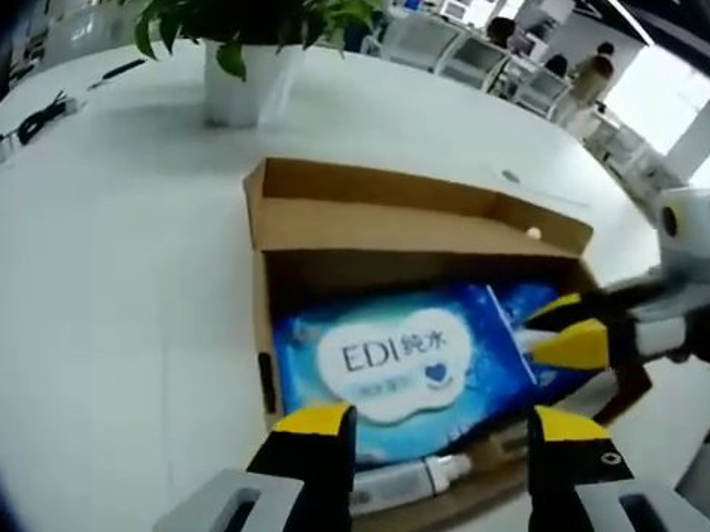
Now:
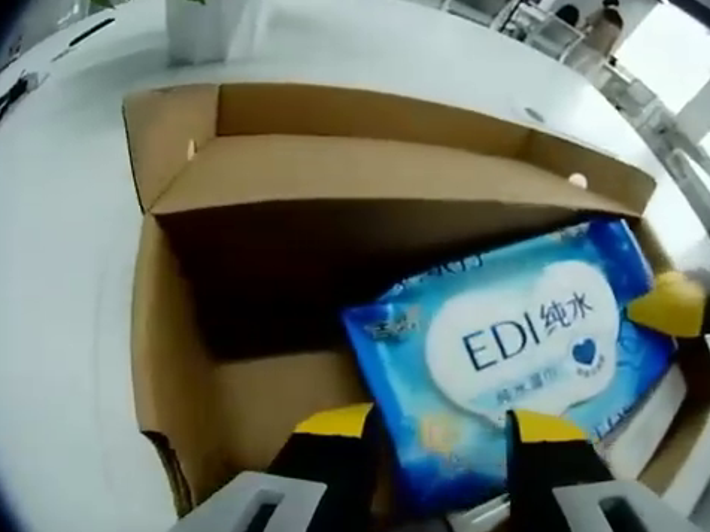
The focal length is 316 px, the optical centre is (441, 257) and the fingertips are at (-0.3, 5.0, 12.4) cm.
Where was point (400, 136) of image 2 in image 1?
[403, 203]
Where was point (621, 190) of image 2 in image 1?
[567, 238]
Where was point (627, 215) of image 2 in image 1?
[567, 257]
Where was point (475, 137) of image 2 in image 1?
[457, 202]
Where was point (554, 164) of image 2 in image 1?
[515, 221]
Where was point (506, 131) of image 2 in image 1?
[480, 197]
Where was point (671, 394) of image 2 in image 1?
[597, 394]
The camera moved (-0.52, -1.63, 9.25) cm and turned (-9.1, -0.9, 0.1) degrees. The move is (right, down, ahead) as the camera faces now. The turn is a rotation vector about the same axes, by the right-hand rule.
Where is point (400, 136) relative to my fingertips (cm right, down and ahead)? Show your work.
In image 1: (403, 203)
Lens distortion: too large to triangulate
Depth by eye ≈ 24.8 cm
Right of the camera ≈ -3.4 cm
Down from the camera ≈ -10.1 cm
Offset = (right, down, depth) − fingertips = (-3.4, -10.1, 24.8) − (-0.3, 5.0, 12.4) = (-3.1, -15.1, 12.4) cm
If I closed now, would that point be between the fingertips? no
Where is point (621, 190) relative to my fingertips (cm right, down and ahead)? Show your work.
In image 1: (567, 238)
Lens distortion: too large to triangulate
Depth by eye ≈ 23.5 cm
Right of the camera ≈ 15.4 cm
Down from the camera ≈ -5.8 cm
Offset = (right, down, depth) − fingertips = (15.4, -5.8, 23.5) − (-0.3, 5.0, 12.4) = (15.7, -10.8, 11.1) cm
If I closed now, would that point be between the fingertips? no
